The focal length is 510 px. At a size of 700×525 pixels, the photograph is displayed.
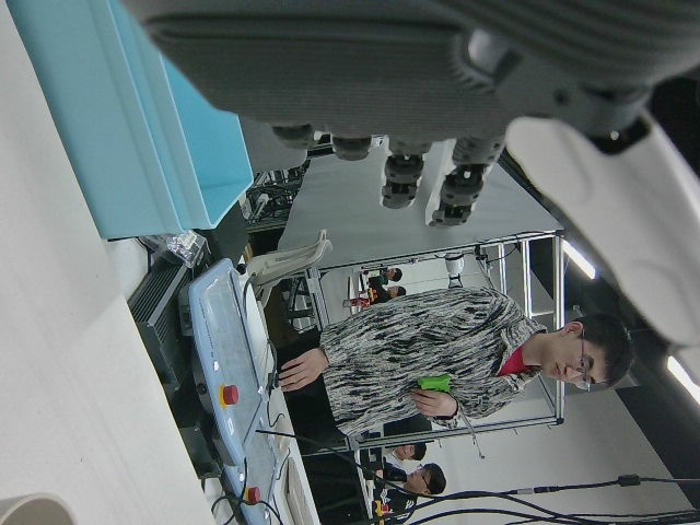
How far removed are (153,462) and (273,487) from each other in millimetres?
708

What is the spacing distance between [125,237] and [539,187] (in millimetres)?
541

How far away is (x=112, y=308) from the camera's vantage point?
0.544 meters

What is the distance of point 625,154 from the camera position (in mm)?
79

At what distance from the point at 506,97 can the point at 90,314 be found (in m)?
0.520

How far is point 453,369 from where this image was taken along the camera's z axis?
61.76 inches

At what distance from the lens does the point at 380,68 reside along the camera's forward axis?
0.252 ft

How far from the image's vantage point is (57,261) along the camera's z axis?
18.44 inches

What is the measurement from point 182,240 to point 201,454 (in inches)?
13.27

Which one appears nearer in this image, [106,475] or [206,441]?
[106,475]

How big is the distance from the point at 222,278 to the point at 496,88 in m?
0.843

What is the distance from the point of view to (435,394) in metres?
1.562

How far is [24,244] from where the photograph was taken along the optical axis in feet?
1.414

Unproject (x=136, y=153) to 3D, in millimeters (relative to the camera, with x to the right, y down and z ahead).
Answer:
(-218, -108, 511)

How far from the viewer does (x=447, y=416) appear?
1577mm

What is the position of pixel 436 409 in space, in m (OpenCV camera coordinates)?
(0.262, 0.460, 1.561)

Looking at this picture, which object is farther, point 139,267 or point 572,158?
point 139,267

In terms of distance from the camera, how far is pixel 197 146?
71.8 centimetres

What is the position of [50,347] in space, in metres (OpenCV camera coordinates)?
(-0.264, 0.076, 0.444)

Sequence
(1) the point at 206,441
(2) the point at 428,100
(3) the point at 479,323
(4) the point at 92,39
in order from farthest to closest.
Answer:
(3) the point at 479,323, (1) the point at 206,441, (4) the point at 92,39, (2) the point at 428,100

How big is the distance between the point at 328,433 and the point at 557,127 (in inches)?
67.29

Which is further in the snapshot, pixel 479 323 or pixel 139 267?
pixel 479 323

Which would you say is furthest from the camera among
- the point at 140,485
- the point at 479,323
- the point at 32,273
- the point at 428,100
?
the point at 479,323
